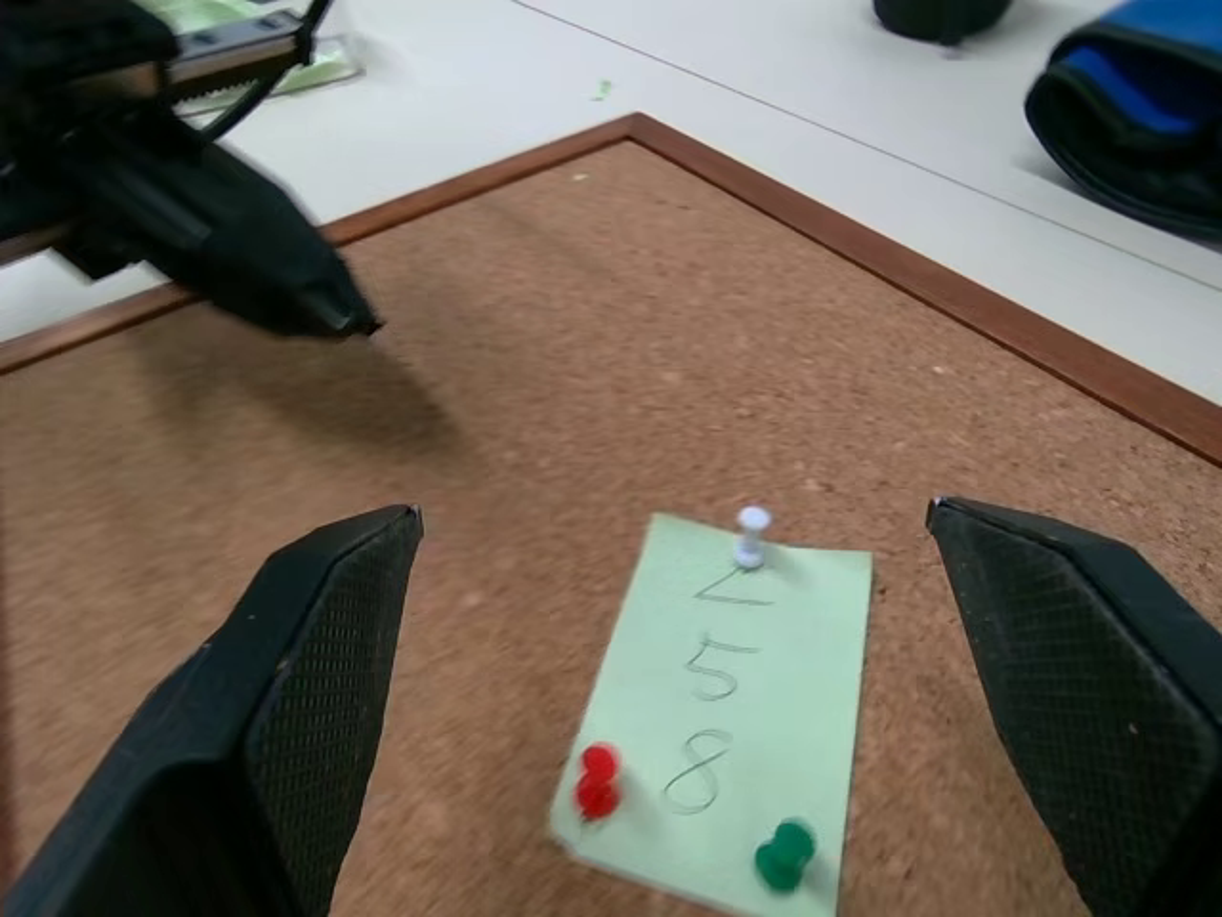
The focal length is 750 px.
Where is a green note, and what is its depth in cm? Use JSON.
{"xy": [728, 686], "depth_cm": 14.8}
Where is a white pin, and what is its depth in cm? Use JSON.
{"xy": [753, 520], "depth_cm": 16.2}
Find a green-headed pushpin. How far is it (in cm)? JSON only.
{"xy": [783, 858], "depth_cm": 12.0}
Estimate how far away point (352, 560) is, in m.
0.081
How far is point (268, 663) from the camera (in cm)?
6.4
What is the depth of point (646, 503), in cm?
18.4
